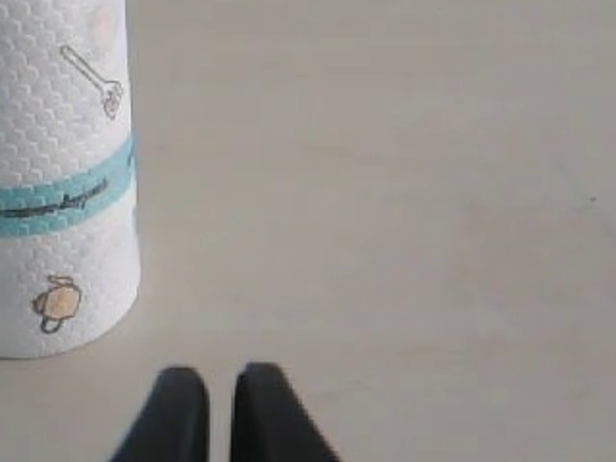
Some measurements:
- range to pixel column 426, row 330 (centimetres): 39
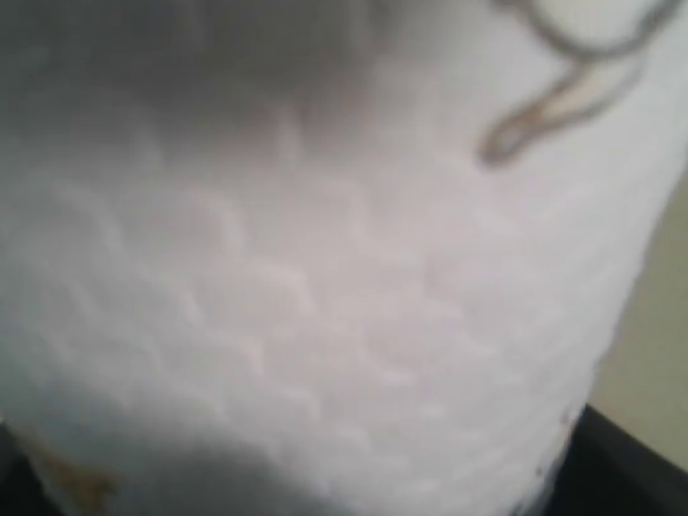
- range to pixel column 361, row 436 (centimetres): 6
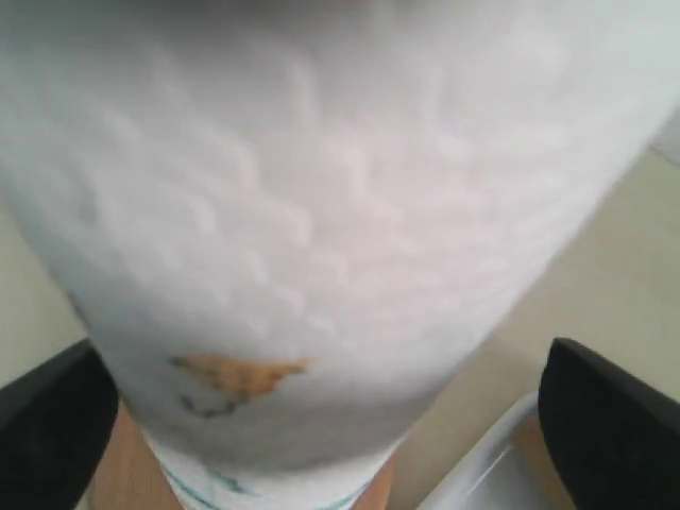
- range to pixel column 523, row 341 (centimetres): 30
